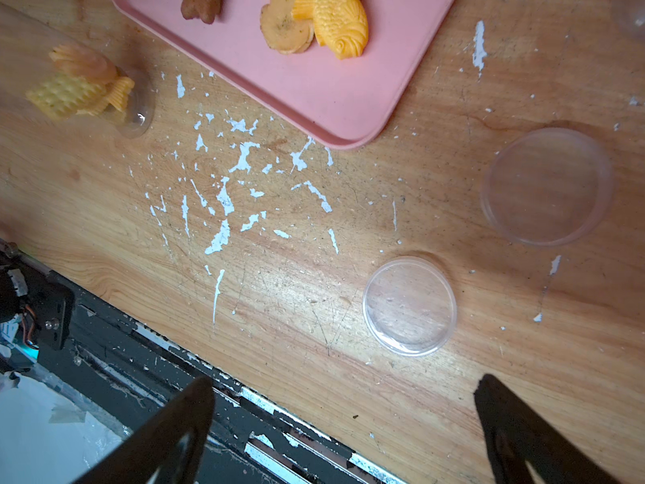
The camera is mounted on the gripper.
Q1. To center the tray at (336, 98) on the gripper's axis, what sideways and vertical motion is required?
1) left: 9 mm / up: 83 mm
2) left: 9 mm / down: 83 mm
A1. 1

Q2. Estimate the distance between the camera and the tray.
1) 398 mm
2) 206 mm
A2. 2

